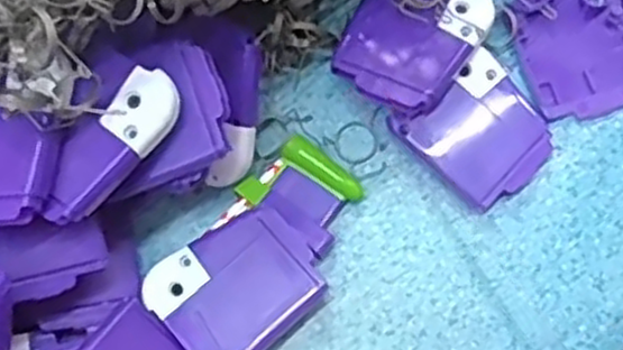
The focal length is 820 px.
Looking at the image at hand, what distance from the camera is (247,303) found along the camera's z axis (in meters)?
0.316

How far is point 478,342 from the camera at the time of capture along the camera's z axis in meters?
0.327

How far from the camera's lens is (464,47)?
0.332 metres

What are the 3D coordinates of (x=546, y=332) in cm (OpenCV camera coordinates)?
(9.5, 6.4, 32.6)

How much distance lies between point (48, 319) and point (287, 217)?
0.328ft

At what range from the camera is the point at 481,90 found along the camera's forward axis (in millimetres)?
339

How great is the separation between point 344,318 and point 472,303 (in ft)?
0.173

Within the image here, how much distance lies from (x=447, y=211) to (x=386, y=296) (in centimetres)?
4.4

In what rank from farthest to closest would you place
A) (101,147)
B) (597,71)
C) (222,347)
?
(597,71) → (222,347) → (101,147)

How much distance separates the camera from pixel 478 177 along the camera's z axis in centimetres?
33.1

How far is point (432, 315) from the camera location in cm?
33.0

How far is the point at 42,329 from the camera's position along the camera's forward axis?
0.314m

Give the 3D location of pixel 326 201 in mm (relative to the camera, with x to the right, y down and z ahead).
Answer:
(6, 11, 336)

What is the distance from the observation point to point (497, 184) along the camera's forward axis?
331mm

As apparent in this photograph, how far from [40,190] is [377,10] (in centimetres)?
15.0

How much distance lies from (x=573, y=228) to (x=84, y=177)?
194mm

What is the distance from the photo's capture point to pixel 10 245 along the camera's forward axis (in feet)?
0.966

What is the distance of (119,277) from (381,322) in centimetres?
10.7

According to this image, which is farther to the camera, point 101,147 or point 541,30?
point 541,30

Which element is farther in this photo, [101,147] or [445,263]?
[445,263]

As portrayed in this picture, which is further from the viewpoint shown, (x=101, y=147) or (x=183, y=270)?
(x=183, y=270)

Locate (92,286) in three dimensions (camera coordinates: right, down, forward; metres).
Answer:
(-0.086, 0.044, 0.324)

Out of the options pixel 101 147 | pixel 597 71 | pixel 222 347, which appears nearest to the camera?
pixel 101 147
